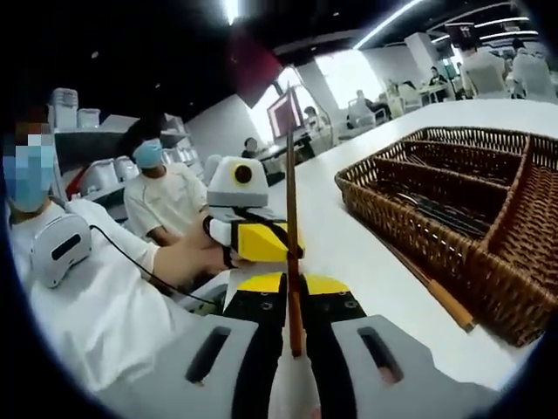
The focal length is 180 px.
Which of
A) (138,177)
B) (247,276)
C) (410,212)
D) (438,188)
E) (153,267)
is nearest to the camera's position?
(410,212)

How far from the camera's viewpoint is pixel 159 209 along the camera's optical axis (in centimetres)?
66.2

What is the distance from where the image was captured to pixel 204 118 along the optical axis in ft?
11.758

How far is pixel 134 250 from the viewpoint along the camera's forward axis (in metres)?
0.280

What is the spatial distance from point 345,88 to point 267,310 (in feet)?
15.312

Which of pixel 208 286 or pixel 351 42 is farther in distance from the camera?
pixel 351 42

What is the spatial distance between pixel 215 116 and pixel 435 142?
4.193 m

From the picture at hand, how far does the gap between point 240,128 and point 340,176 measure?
384.3cm

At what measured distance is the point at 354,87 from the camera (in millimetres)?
3727

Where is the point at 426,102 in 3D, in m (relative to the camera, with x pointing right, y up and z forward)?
(2.886, 1.941, 2.744)

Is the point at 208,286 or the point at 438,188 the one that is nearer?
the point at 438,188

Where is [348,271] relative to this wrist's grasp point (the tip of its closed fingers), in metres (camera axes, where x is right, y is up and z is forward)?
(0.049, -0.023, 0.044)

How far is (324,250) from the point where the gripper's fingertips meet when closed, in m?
0.098

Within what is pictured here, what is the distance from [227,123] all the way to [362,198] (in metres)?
4.034

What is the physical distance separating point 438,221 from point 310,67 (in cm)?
459.1

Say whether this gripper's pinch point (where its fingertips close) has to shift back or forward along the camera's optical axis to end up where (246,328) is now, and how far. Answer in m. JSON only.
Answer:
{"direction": "back", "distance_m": 0.072}

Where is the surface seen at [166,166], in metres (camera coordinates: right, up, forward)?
(-0.612, 0.142, 0.772)

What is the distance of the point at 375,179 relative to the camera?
303mm

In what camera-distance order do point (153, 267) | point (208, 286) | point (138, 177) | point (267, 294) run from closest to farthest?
point (267, 294)
point (153, 267)
point (208, 286)
point (138, 177)

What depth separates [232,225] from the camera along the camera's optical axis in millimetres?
148

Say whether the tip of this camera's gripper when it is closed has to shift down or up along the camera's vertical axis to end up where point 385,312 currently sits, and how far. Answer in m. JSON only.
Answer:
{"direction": "down", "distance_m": 0.038}

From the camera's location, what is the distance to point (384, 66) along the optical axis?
11.502 ft

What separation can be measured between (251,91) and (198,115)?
337.8 centimetres

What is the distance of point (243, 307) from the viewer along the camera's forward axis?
70 mm

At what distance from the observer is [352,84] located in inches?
145.69

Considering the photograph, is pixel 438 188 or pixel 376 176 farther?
pixel 376 176

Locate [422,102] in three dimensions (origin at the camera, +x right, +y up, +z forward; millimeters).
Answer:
(2752, 1912, 2757)
